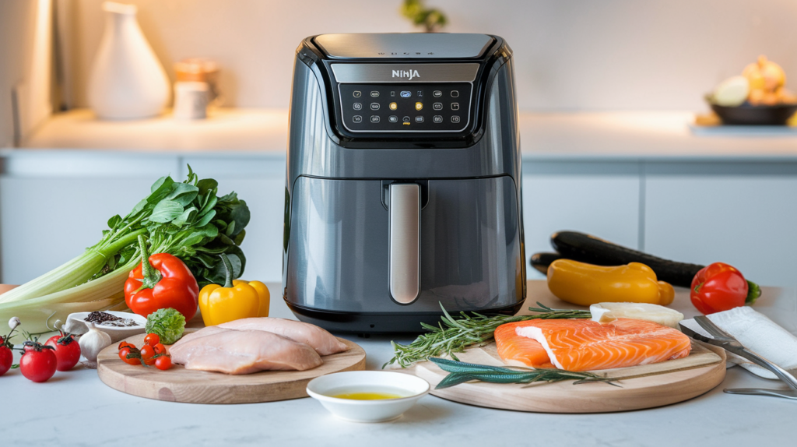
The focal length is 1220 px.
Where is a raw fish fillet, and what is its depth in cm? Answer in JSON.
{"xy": [604, 342], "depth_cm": 114.5}
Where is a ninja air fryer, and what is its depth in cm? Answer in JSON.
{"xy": [402, 181], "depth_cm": 124.0}
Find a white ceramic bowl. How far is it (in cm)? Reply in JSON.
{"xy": [367, 385], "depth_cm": 108.0}
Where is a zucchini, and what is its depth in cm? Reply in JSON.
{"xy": [619, 256], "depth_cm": 157.6}
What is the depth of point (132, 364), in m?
1.147
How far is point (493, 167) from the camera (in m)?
1.259
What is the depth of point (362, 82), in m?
1.238
